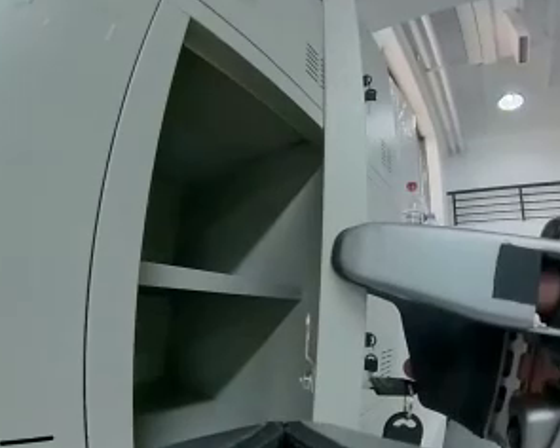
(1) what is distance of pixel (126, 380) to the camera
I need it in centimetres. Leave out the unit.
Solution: 14.2
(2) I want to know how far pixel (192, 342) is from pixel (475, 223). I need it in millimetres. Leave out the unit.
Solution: 6651
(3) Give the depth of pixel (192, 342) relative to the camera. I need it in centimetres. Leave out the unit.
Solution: 51.7
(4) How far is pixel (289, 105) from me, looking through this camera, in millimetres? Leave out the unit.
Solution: 347
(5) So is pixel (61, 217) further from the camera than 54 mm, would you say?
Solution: yep
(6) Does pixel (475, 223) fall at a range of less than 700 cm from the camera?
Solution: yep
